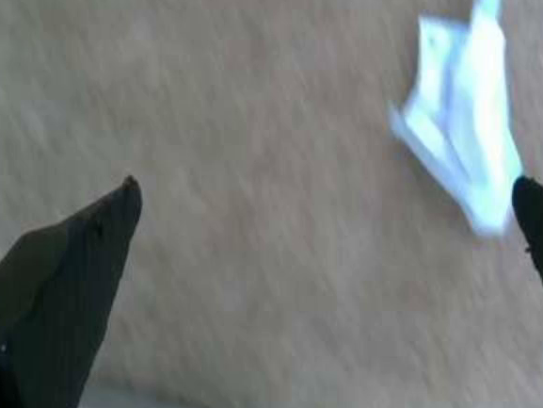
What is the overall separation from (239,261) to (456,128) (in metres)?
0.167

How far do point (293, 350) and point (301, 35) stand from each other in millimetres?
171

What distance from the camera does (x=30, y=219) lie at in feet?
1.158

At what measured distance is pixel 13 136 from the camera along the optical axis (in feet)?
1.151

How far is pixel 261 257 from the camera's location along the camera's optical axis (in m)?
0.333

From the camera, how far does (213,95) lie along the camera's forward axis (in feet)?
1.090

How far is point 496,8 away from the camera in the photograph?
304mm

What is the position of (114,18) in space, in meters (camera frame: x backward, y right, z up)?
(-0.337, -0.115, 0.102)

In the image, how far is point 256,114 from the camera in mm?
330

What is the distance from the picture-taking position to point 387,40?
316 millimetres

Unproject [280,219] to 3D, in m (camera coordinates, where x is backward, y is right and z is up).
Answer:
(-0.330, 0.007, -0.008)

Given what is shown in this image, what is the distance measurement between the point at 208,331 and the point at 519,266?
0.225 meters

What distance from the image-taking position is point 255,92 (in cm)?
32.9

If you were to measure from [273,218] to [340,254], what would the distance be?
0.052m

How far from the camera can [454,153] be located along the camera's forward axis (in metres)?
0.301

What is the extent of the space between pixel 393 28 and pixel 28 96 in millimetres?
273

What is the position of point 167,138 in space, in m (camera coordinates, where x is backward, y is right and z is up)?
(-0.338, -0.076, 0.037)

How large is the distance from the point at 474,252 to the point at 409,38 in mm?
122
